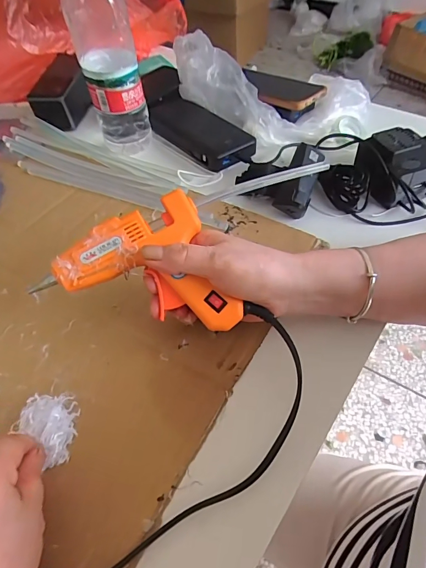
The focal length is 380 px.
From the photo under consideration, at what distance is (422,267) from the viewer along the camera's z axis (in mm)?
288

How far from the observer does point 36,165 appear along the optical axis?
500mm

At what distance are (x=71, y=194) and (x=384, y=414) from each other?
3.276 ft

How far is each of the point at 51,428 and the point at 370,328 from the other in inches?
10.40

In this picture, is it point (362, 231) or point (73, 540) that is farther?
point (362, 231)

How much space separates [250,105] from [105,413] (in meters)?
0.395

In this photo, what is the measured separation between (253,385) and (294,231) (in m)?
0.181

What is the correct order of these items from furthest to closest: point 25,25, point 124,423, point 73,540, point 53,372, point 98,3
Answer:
1. point 25,25
2. point 98,3
3. point 53,372
4. point 124,423
5. point 73,540

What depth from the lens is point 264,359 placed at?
12.30 inches

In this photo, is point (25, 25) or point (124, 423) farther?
point (25, 25)

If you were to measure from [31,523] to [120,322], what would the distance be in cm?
16.5

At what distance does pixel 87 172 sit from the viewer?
1.577ft

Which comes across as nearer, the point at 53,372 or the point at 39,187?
the point at 53,372

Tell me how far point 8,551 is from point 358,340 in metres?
0.271

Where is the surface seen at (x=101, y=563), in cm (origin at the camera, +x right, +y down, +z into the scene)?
(-6.7, 17.0, 22.8)

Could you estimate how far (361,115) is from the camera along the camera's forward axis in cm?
51.7

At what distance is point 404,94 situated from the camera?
7.253ft

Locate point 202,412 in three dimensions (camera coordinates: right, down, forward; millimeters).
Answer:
(-8, 99, 286)

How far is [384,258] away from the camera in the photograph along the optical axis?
298 millimetres

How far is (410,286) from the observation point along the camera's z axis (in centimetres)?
29.2

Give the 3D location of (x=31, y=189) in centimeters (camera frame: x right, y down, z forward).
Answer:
(-22.0, -11.5, 47.7)

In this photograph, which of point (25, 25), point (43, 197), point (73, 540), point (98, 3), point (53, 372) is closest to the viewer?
point (73, 540)

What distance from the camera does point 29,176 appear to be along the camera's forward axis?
1.618 feet
